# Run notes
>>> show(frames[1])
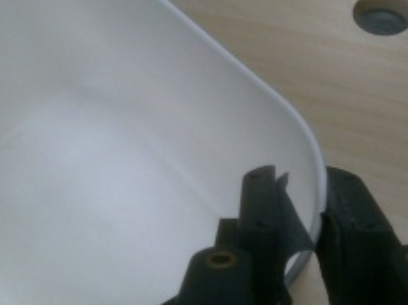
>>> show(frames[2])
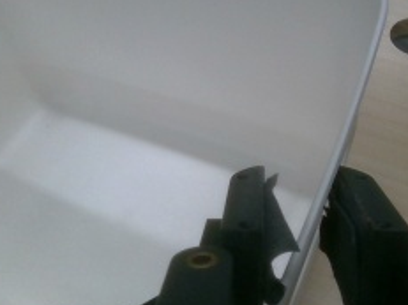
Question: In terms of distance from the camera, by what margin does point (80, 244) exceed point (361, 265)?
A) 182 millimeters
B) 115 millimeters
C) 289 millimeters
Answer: A

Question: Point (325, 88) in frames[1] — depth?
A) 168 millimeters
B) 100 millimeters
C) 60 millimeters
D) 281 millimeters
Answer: D

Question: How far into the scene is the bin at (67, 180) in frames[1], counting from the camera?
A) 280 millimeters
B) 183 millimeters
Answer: A

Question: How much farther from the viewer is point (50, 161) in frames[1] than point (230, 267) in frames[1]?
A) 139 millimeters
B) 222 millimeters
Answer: B

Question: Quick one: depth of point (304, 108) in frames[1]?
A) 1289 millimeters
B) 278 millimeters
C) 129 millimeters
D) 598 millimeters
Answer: B

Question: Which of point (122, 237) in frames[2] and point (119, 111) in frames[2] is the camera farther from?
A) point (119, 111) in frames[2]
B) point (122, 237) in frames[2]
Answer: A

